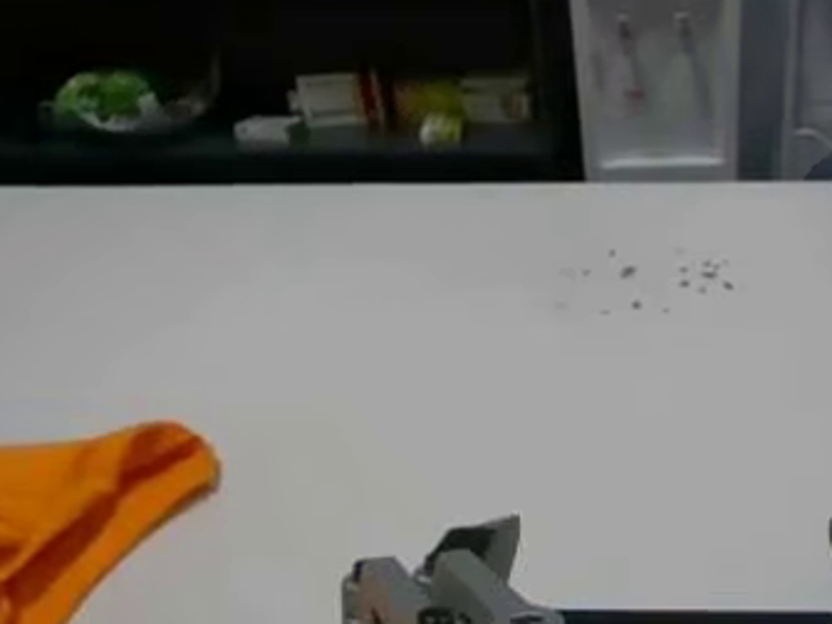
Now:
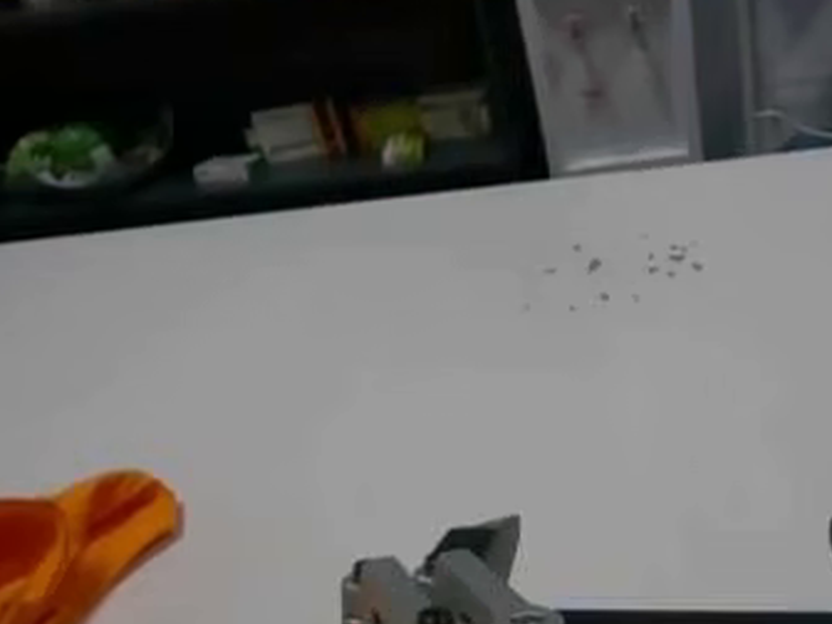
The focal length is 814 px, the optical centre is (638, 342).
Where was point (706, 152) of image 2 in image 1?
[741, 165]
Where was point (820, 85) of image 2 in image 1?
out of view
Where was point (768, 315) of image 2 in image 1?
[792, 341]
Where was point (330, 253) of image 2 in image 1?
[373, 232]
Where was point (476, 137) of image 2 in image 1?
[514, 124]
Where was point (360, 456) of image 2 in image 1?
[390, 435]
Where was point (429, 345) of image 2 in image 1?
[463, 333]
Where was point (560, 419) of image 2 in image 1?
[584, 420]
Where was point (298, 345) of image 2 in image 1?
[337, 319]
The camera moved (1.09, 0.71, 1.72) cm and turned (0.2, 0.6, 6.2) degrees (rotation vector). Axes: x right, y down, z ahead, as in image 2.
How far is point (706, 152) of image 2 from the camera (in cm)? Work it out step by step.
In image 1: (741, 165)
Lens distortion: small
Without the rotation = (741, 165) rotated by (-0.2, -0.6, -6.2) degrees = (713, 159)
Disparity in x = 713 - 706 = 7 px, too small to triangulate
Depth by eye ≈ 190.6 cm
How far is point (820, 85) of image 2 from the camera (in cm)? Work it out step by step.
In image 1: out of view, so can't triangulate
Depth by eye ≈ 184.7 cm
